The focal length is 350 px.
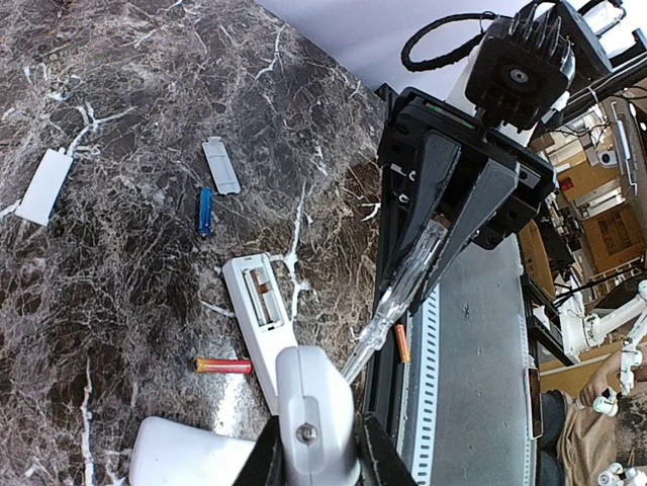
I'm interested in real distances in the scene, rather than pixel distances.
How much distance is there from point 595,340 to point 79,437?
1.137 m

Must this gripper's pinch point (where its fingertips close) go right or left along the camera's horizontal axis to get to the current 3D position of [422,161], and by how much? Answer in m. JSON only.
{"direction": "right", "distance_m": 0.049}

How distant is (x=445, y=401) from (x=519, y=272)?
0.515 metres

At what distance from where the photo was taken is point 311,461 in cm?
7.0

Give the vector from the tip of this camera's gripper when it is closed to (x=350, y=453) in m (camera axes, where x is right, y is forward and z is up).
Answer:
(0.006, -0.018, 0.003)

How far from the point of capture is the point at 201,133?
1.022 ft

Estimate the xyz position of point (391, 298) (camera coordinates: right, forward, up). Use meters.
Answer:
(0.034, 0.149, -0.023)

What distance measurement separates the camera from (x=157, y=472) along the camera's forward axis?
0.550ft

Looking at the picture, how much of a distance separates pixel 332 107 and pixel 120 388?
0.437 meters

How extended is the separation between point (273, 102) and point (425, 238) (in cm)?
31.3

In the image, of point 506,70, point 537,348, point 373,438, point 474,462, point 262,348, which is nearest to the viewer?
point 373,438

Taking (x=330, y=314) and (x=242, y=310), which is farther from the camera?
(x=330, y=314)

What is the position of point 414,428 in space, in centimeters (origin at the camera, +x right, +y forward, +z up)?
(11.2, 34.0, -20.5)

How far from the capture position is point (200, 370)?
226 millimetres

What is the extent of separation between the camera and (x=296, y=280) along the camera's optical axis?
32.0 centimetres

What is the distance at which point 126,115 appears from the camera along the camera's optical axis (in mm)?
264

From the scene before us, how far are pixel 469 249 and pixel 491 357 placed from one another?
0.199 meters

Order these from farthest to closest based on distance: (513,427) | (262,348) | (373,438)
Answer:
(513,427) > (262,348) > (373,438)

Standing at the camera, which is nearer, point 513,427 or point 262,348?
point 262,348

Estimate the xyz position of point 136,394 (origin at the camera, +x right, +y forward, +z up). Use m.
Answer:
(-0.118, 0.196, -0.099)

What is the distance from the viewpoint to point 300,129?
0.411m

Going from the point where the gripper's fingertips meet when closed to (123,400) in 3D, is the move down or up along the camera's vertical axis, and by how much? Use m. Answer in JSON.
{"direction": "down", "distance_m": 0.048}

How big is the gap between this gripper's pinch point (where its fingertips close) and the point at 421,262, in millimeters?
88

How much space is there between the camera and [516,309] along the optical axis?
0.654m

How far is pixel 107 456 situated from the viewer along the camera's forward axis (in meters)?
0.165

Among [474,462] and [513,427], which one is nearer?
[474,462]

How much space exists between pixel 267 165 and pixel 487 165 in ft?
0.799
